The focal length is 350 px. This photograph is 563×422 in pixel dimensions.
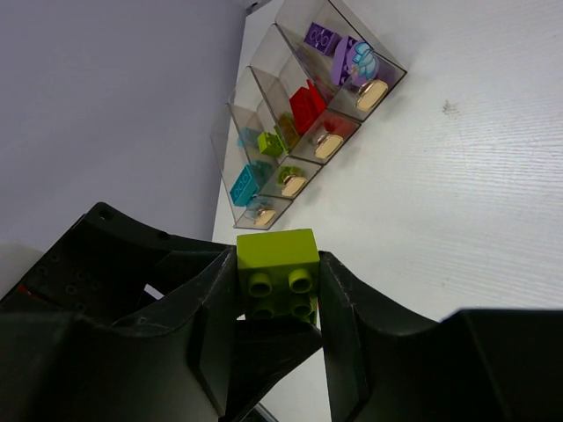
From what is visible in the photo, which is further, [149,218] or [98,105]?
[149,218]

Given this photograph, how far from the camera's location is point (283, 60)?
1.920 feet

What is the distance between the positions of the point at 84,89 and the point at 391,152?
0.539m

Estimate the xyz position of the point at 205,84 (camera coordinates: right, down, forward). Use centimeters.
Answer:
(-15.6, -26.7, 73.8)

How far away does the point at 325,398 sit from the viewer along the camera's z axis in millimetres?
435

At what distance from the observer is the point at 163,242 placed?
18.8 cm

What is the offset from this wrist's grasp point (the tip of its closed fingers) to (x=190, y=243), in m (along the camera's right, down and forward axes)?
(-0.049, -0.002, 0.044)

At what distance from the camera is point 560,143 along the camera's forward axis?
0.893 ft

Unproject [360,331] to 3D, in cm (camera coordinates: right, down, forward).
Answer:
(1.6, 2.4, 6.8)

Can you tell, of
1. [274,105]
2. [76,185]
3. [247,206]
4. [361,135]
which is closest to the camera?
[361,135]

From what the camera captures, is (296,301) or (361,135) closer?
(296,301)

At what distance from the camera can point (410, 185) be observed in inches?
14.80

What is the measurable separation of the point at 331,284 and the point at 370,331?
4.5 centimetres

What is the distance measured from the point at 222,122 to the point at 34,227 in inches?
14.72

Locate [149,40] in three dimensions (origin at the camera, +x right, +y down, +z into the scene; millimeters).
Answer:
(-249, -325, 662)

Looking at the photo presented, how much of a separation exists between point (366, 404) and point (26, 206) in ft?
2.222

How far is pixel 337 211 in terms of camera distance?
0.457m

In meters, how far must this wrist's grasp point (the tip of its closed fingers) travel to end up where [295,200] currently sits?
0.383

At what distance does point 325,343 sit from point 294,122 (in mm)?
433

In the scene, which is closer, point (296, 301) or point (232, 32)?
point (296, 301)

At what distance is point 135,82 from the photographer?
657 mm

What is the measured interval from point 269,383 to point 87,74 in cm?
65.1

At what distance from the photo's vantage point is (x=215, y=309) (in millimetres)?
92

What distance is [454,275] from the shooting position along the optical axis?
0.326 m

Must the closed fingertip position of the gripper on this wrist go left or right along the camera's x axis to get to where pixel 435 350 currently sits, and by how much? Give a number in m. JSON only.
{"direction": "right", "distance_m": 0.019}

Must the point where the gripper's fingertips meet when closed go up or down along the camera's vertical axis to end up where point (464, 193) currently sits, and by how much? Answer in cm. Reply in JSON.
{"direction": "up", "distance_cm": 3.6}

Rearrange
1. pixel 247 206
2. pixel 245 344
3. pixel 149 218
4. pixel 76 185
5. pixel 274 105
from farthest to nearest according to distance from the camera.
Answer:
1. pixel 149 218
2. pixel 76 185
3. pixel 247 206
4. pixel 274 105
5. pixel 245 344
